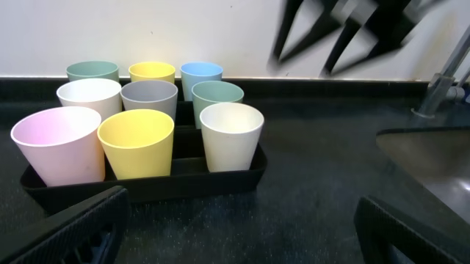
To swap the yellow cup near (136, 132) and the white cup near (232, 121), which way should someone at the camera slide the yellow cup near (136, 132), left or right?
Answer:
right
Which way could the white cup near (232, 121) slide in the image and risk hitting the yellow cup near (136, 132), right or left?
Answer:
left
